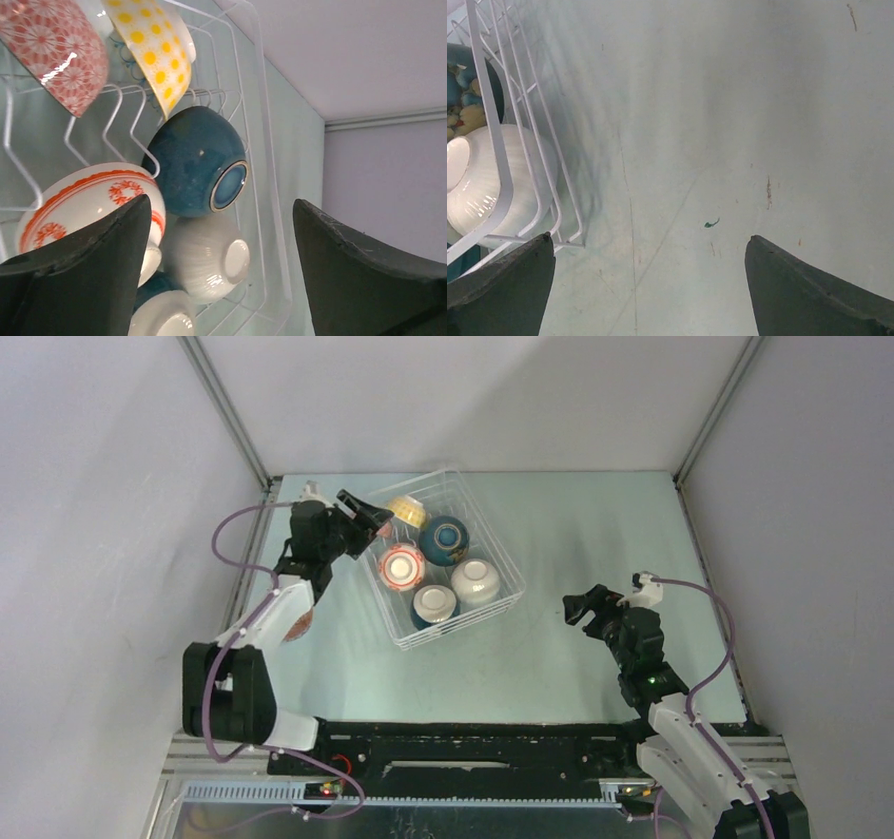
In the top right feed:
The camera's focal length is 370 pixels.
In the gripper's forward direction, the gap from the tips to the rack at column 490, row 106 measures 14.7cm.
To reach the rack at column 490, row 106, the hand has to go left.
